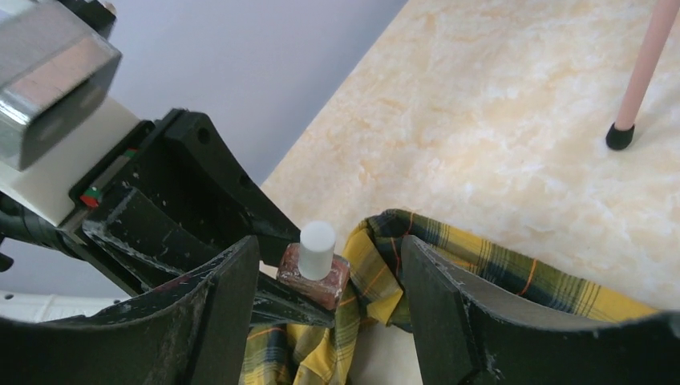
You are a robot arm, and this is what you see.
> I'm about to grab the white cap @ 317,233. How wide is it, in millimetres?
Something like 15mm.
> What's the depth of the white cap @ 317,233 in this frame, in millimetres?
About 147mm.
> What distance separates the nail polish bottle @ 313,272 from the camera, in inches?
About 6.4in from the camera.
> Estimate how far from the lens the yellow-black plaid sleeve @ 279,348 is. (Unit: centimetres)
Maybe 35.9cm.
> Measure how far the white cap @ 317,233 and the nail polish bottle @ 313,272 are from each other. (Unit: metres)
I get 0.026m.
